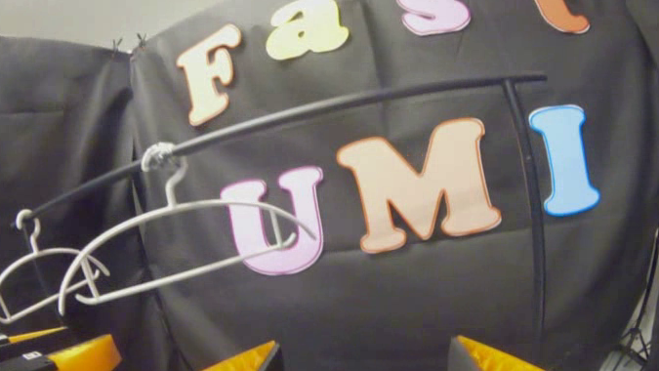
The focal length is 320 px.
Operator: For this image, is the black rail located at (x=360, y=101) less than 63 cm away from the camera? (Y/N)
Robot: Y
Operator: dist pixel (x=248, y=80) to pixel (x=478, y=251), in cm? Leave out the unit.
Robot: 83.3
Operator: What's the distance between the black rail located at (x=360, y=101) and pixel (x=307, y=365), in cm? Leave out the unit.
Robot: 82.7
Operator: Tell me which of pixel (x=478, y=251) and pixel (x=248, y=80) sits nearer to the lens.
Robot: pixel (x=478, y=251)
Operator: Let me know the depth of pixel (x=556, y=354). Give it in cm. Leave out the unit.
Robot: 58.2
Operator: What's the z-distance of pixel (x=412, y=247) from the camera, in cm? Leave out the unit.
Robot: 71.8
